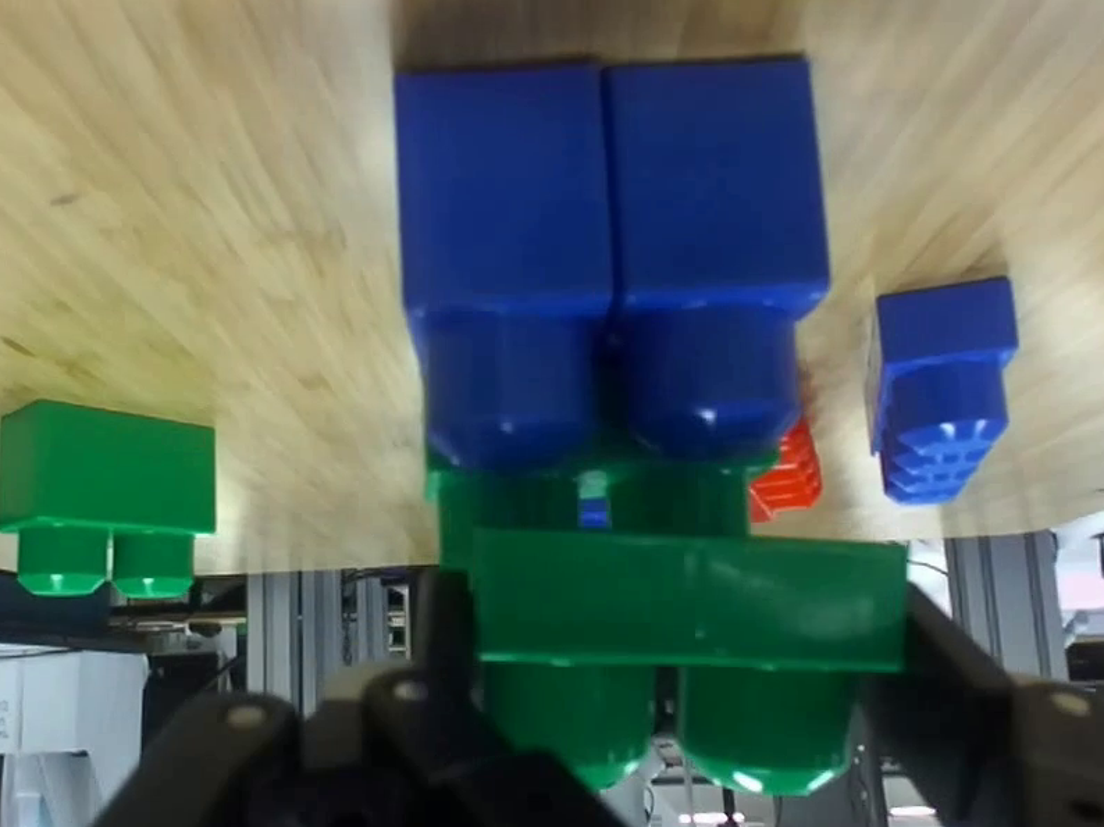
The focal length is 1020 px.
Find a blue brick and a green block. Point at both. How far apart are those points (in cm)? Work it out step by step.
Blue brick: at (498, 127), depth ≈ 14.8 cm
Green block: at (109, 474), depth ≈ 32.1 cm
Gap across the image ≈ 13.0 cm
Depth gap = 32.1 - 14.8 = 17.3 cm
Distance = √(gap across the image² + depth gap²) = √(13.0² + 17.3²) = 21.6 cm
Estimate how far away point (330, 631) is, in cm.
104.4
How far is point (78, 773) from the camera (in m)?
1.204
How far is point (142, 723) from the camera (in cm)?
134.0
